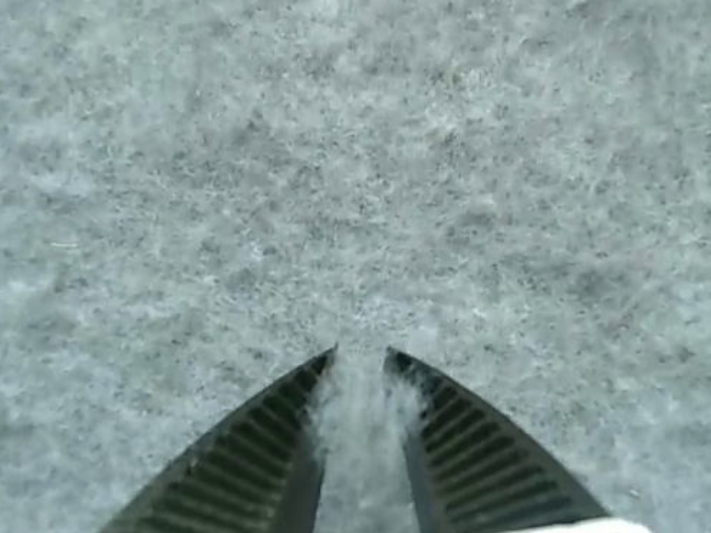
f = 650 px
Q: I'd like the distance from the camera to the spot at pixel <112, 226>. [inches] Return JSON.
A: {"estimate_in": 5.7}
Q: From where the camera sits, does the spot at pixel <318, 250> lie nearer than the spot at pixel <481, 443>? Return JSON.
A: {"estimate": false}
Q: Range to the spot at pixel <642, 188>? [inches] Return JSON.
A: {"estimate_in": 5.3}
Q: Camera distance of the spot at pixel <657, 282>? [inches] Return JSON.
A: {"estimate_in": 5.2}
